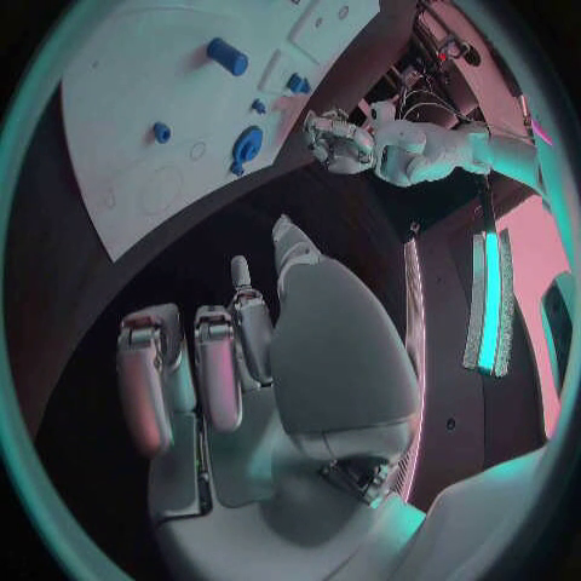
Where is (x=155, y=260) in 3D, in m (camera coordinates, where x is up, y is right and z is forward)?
(0.045, -0.254, 0.252)

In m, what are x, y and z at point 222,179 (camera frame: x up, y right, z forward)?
(0.165, -0.120, 0.263)

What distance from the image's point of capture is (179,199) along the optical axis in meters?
0.201

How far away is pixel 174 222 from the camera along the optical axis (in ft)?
0.826

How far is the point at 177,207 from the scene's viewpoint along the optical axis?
0.686 ft

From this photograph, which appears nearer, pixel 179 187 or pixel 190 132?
pixel 190 132

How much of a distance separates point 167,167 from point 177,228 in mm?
146

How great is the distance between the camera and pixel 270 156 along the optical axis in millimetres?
349

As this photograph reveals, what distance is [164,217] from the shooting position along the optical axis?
19.5cm

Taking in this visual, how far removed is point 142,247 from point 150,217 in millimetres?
63

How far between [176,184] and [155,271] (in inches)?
6.10

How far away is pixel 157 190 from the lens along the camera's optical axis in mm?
152

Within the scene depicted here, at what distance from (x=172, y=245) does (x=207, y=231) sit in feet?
0.280

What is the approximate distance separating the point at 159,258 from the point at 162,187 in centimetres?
14.8

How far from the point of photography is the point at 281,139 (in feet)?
1.054

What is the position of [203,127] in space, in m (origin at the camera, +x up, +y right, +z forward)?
(0.158, -0.100, 0.143)

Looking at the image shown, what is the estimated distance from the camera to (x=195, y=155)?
16.7cm

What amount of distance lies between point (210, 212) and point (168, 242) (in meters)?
0.113

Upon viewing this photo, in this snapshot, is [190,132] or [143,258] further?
[143,258]

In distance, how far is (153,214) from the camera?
17.0 centimetres
